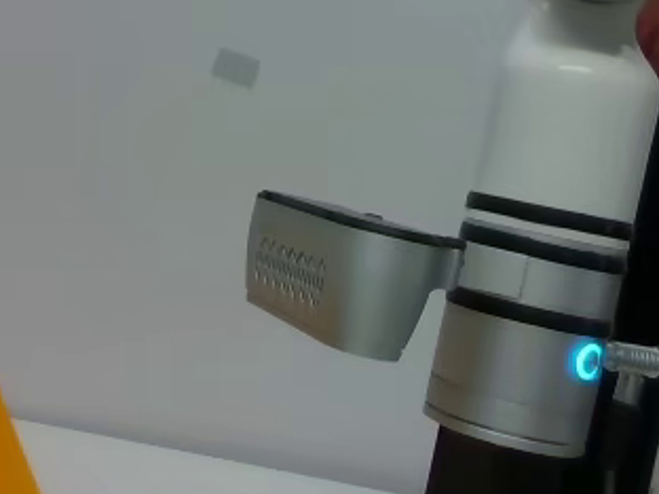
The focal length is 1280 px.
The 3D distance between point (x=415, y=53) and point (x=296, y=410) comes to 0.251 meters.
Point (x=180, y=172) and point (x=429, y=36) are 0.188 meters apart.
Measured from the camera, point (x=296, y=410) is 0.878 meters away.
